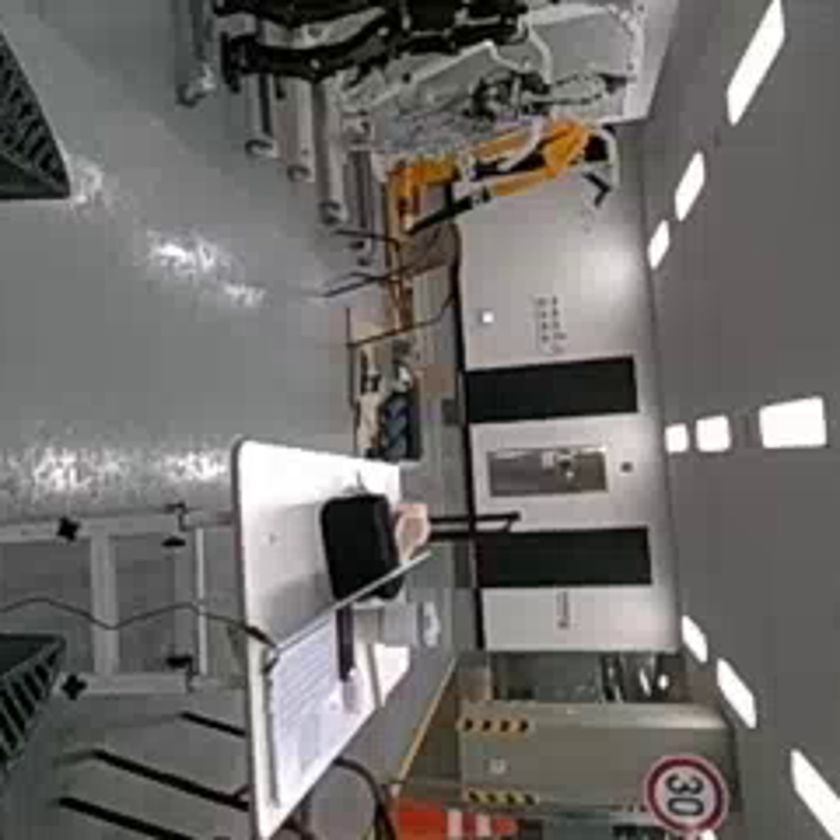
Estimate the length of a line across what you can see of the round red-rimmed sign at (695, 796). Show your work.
Real span: about 44.7 cm
Opposite edges: (645, 796), (726, 796)
Span in pixels = 726 - 645 = 81 px
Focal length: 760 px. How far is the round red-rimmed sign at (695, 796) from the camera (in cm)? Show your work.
Distance from the camera = focal length * real span / span in pixels = 760 * 44.7 / 81 = 419.4 cm
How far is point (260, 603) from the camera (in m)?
1.175
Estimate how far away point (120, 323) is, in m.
2.231
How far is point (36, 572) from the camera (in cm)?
174.7
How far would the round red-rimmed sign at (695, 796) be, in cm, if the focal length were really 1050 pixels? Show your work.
Distance from the camera = focal length * real span / span in pixels = 1050 * 44.7 / 81 = 579.4 cm
